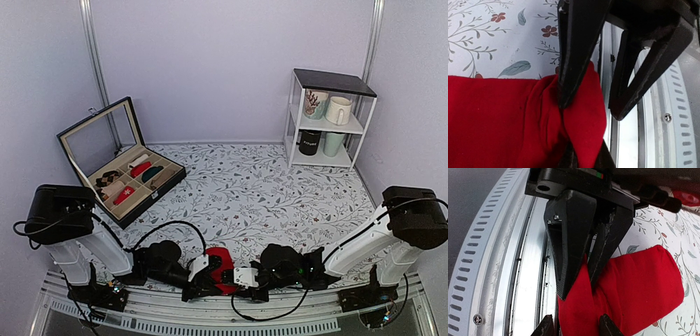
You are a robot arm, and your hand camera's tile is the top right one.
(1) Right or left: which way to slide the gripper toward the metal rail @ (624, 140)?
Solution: right
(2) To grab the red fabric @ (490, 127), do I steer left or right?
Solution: left
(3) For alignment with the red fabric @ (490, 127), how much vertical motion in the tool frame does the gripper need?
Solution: up 15 mm
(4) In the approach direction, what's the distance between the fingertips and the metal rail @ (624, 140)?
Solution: approx. 15 mm
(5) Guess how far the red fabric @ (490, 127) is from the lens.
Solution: approx. 82 mm
